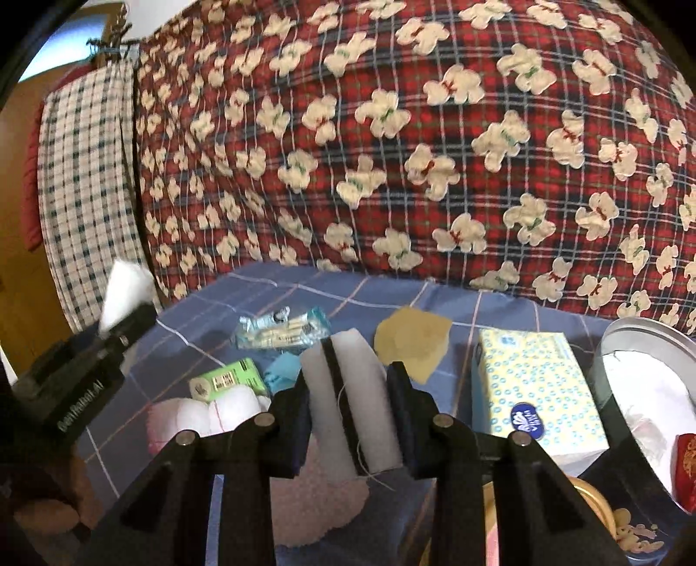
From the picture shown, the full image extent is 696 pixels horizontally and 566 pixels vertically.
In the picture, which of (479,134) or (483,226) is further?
(483,226)

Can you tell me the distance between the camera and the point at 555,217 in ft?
0.868

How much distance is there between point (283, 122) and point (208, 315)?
0.324 m

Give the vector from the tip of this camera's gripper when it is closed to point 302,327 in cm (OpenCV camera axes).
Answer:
(-4.8, -1.0, 12.8)

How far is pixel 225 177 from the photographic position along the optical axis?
1.538 ft

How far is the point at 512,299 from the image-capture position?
343 mm

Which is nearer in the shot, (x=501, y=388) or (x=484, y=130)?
(x=501, y=388)

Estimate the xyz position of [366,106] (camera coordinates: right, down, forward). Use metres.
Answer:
(0.020, -0.260, 0.292)

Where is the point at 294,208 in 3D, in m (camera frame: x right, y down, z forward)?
(-0.097, -0.156, 0.429)

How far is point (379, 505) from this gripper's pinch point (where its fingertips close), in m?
0.099

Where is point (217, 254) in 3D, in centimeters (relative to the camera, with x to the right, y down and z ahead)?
(-34.4, -11.7, 62.0)

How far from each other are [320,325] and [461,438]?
0.205 meters

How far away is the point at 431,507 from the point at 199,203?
738mm

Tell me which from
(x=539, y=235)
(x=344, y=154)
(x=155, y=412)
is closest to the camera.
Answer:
(x=155, y=412)

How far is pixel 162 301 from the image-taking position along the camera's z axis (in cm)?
74.2

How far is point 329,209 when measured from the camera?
1.317 ft

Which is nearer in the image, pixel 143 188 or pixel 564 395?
pixel 564 395

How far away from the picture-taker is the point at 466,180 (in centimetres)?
29.5

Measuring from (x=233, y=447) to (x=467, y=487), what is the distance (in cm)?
6.4

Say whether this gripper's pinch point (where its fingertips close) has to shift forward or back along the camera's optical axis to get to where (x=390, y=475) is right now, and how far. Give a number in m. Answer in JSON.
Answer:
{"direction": "forward", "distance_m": 0.027}

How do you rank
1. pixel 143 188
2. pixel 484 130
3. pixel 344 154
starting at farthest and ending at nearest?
pixel 143 188 > pixel 344 154 > pixel 484 130

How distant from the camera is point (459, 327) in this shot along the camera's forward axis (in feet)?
1.001

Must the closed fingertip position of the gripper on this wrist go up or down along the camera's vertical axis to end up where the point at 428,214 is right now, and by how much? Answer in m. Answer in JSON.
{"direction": "up", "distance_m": 0.153}

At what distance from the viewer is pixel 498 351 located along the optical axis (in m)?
0.186

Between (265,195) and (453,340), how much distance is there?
0.391 m

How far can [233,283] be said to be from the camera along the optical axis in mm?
461

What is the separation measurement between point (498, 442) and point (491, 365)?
0.121 meters
